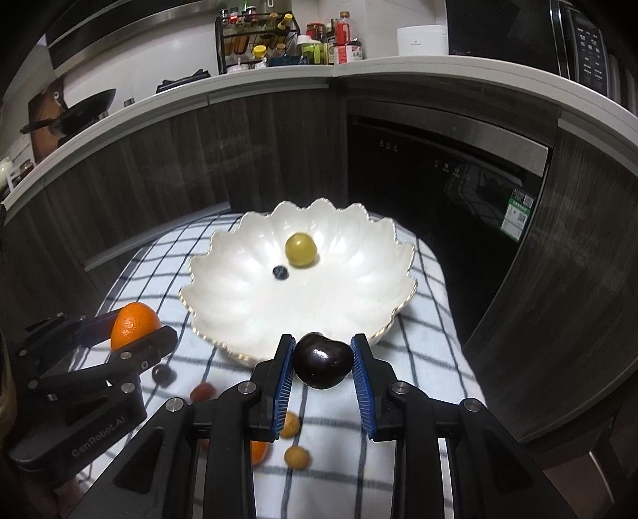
So how far away from us is the surface at (139, 267) in this picture?
Answer: In camera coordinates, the surface at (139, 267) has a depth of 15.9in.
Quick check: how far is the surface at (139, 267) from the surface at (217, 76)?
Answer: In the real scene, the surface at (139, 267) and the surface at (217, 76) are separated by 20.3in, point to point.
Out of the surface at (379, 83) and the surface at (525, 264), which one is the farther away?
Answer: Out of the surface at (379, 83) and the surface at (525, 264), the one further from the camera is the surface at (379, 83).
I need to know: is the surface at (367, 167) nearer the camera than the surface at (293, 273) is? Write 1 for yes and 0 for no.
Answer: 0
Need depth of the surface at (198, 317) from the camera.
Answer: From the viewpoint of this photo, the surface at (198, 317) is 9.6in away.
